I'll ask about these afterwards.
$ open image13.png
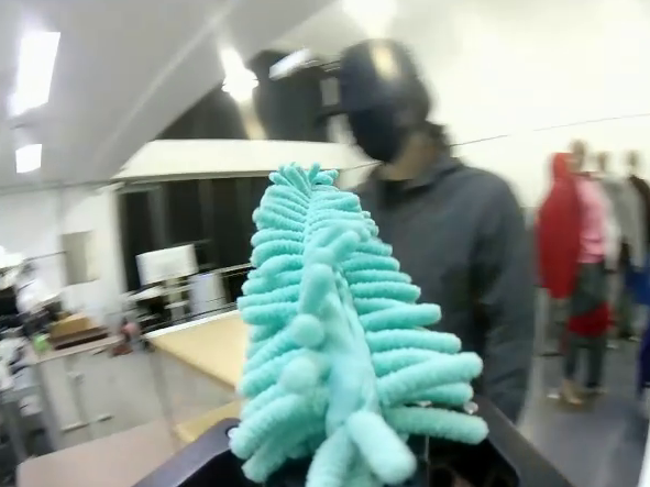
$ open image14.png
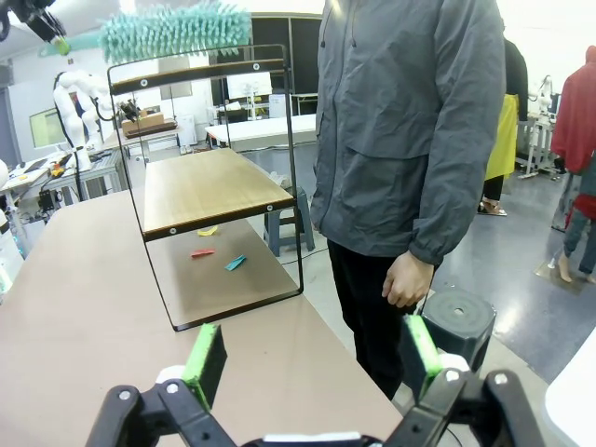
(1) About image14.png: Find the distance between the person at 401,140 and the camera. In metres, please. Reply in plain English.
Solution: The estimated depth of the person at 401,140 from the camera is 0.55m.
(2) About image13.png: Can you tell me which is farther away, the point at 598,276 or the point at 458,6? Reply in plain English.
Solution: Of the point at 598,276 and the point at 458,6, the camera is farther from the point at 458,6.
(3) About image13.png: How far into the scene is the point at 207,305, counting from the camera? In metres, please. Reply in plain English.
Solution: The image puts the point at 207,305 at a depth of 5.25m.
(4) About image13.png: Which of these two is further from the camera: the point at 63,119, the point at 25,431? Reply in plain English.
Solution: Between the point at 63,119 and the point at 25,431, the more distant from the lens is the point at 63,119.
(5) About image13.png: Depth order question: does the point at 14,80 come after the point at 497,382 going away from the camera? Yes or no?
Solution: Yes
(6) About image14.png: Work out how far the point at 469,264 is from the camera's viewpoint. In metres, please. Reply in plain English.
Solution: The point at 469,264 sits 1.99m from the camera.
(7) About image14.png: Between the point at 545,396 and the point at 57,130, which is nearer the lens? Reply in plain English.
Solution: Looking at the point at 57,130 and the point at 545,396, what sits nearer the lens is the point at 545,396.
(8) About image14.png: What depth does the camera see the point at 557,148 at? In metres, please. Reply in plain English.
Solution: Relative to the camera, the point at 557,148 sits at a depth of 1.50m.
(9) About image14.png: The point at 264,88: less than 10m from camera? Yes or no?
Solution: Yes
